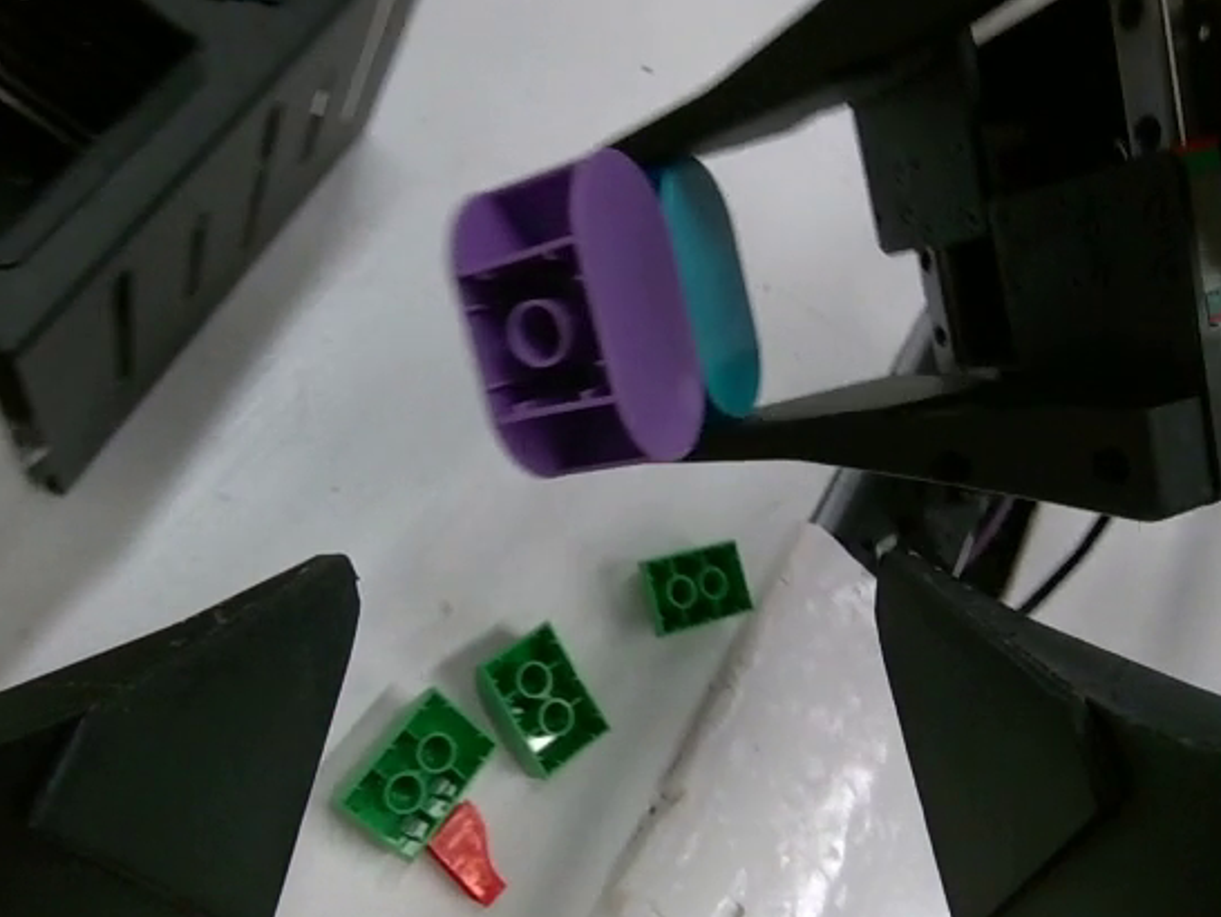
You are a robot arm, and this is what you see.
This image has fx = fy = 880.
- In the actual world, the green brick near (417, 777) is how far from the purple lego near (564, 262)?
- ~19.5 cm
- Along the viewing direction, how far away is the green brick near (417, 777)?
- ~28.9 cm
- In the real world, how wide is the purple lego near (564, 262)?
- ~4.5 cm
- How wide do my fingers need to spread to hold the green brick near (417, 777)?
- ~3.3 cm
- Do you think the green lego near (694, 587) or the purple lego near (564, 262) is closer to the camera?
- The purple lego
